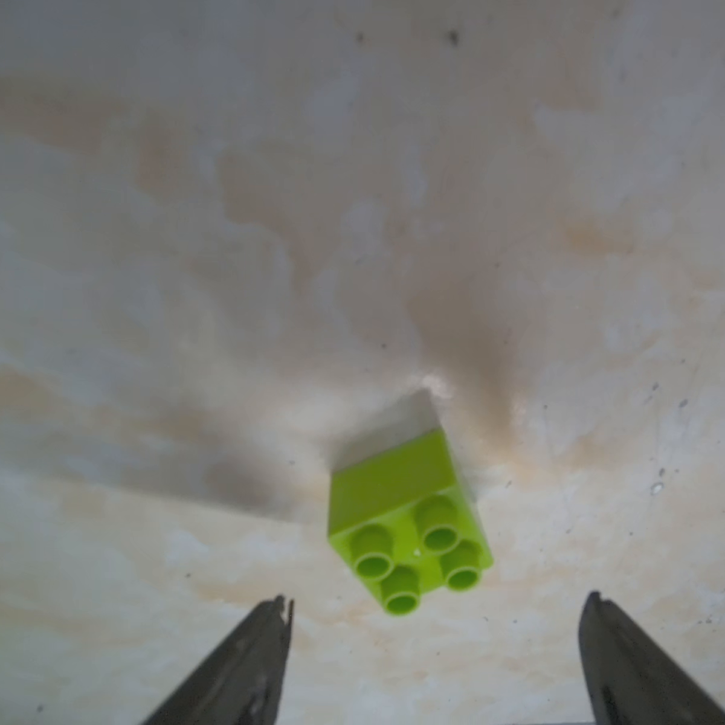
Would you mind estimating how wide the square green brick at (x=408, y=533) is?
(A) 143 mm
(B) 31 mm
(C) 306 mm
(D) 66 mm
(B) 31 mm
